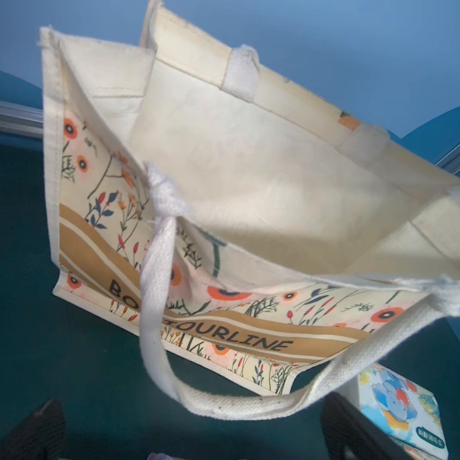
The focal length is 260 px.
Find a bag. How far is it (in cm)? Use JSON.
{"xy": [257, 235], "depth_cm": 34.1}
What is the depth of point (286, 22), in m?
0.380
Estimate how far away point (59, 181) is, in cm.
20.3
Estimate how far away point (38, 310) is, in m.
0.327
